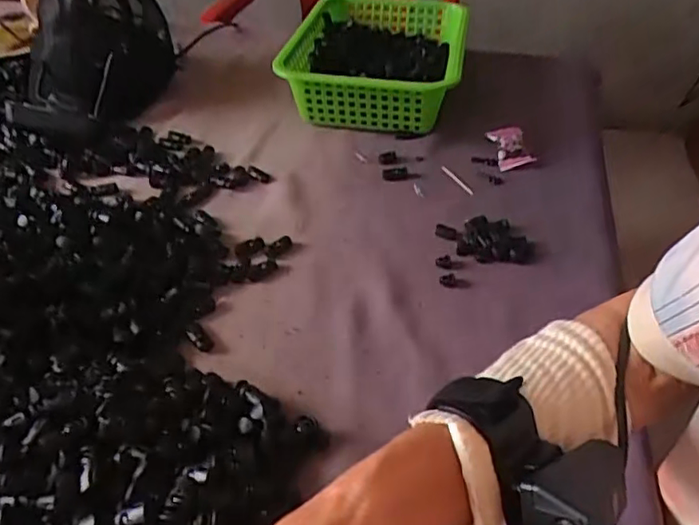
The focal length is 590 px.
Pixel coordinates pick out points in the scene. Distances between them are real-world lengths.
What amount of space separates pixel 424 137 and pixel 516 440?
523 mm

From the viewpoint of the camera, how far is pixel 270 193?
0.63 m

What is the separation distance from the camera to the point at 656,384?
1.014ft

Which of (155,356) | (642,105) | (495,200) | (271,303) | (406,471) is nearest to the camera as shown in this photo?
(406,471)

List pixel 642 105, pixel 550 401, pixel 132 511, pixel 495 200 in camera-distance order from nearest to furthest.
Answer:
pixel 550 401
pixel 132 511
pixel 495 200
pixel 642 105

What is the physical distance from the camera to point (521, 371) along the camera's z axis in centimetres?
29.7

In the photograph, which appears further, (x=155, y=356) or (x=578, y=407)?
(x=155, y=356)

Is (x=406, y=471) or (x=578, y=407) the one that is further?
(x=578, y=407)

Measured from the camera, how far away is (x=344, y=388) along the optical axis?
43.7 cm

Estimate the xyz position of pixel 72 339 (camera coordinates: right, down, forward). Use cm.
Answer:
(-20.2, 5.6, 43.8)

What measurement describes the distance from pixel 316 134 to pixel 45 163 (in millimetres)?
310

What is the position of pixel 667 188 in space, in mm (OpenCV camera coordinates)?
(893, -206, 1608)

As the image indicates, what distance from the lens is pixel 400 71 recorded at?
29.39 inches

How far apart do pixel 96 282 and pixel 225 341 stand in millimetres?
111

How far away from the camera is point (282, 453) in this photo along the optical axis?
1.238 feet

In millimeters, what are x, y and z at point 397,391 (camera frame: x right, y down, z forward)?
(37, 99, 444)

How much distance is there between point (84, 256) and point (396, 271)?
0.26 m

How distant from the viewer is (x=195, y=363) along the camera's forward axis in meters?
0.46

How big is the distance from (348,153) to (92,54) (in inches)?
15.47

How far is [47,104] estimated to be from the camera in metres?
0.68

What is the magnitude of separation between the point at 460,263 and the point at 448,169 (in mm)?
164

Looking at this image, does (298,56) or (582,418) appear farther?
(298,56)

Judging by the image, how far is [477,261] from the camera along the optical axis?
1.797 ft
